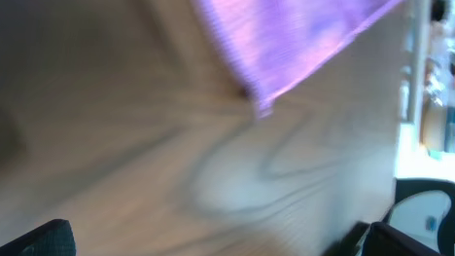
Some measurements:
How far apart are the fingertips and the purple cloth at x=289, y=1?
~22.4 cm
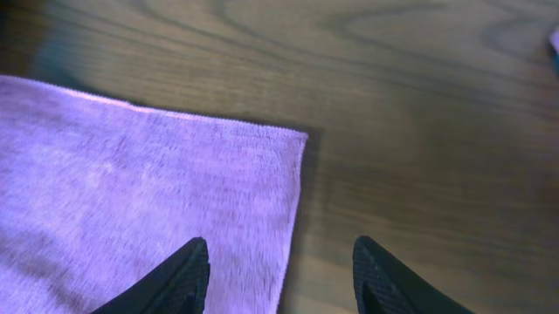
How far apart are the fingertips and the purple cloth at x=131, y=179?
~16.0 cm
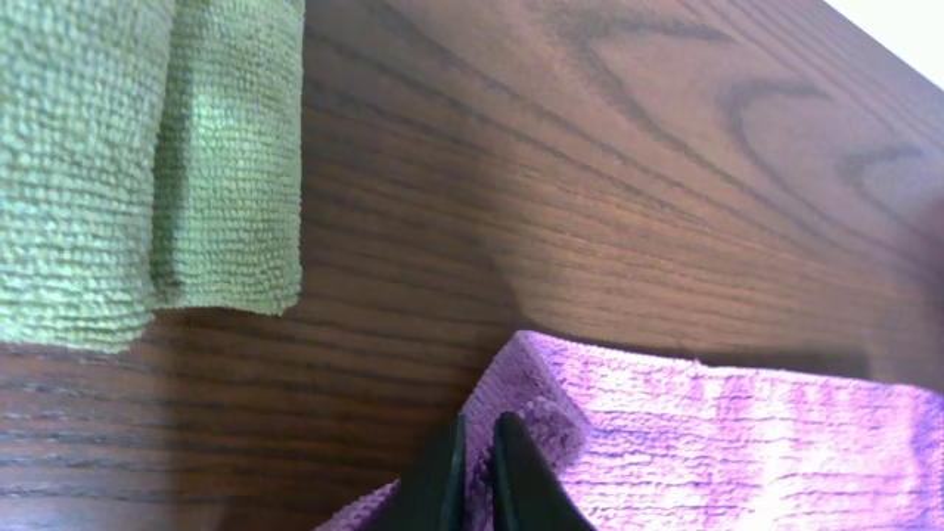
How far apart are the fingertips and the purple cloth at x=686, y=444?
~10.6 cm
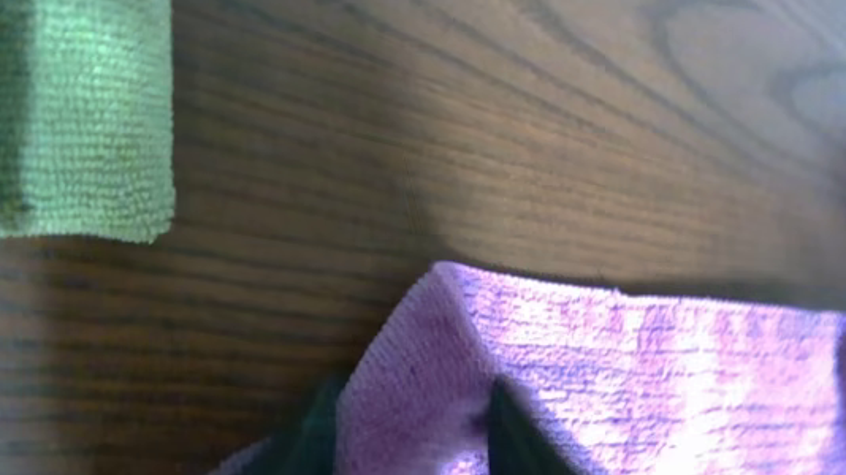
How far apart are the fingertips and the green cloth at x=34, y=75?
~8.2 cm
